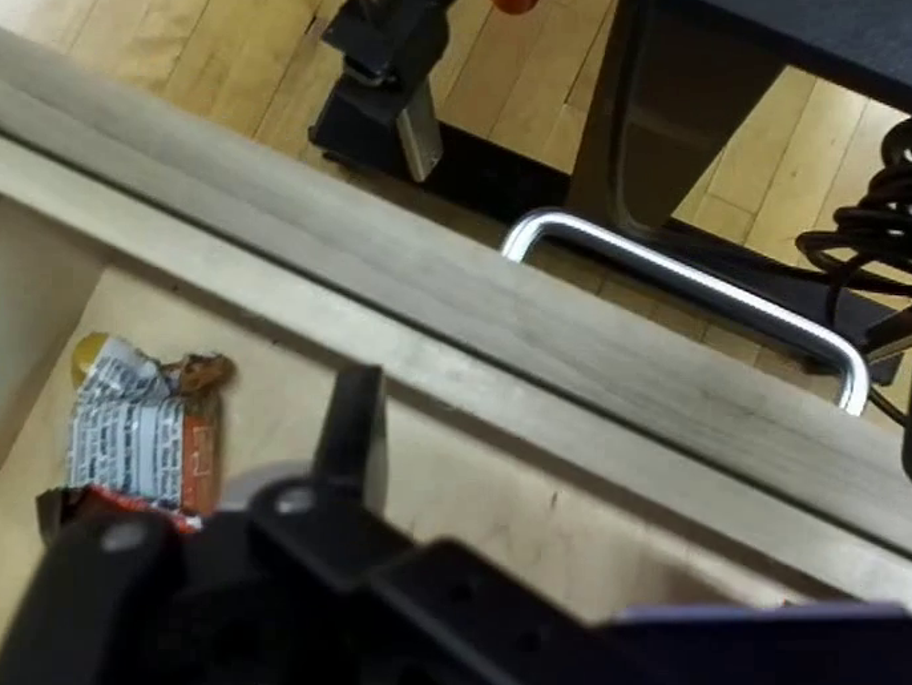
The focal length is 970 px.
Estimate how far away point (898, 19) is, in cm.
23.2
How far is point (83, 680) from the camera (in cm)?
8.4
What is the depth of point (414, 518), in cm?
30.0
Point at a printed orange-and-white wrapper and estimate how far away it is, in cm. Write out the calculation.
Pixel: (132, 448)
Endpoints: (71, 412), (221, 438)
Span in pixels = sqrt((221 - 71)**2 + (438 - 412)**2) = 152 px
Actual span ~ 4.4 cm
Depth = focal length * actual span / span in pixels = 970 * 4.4 / 152 = 28.1 cm
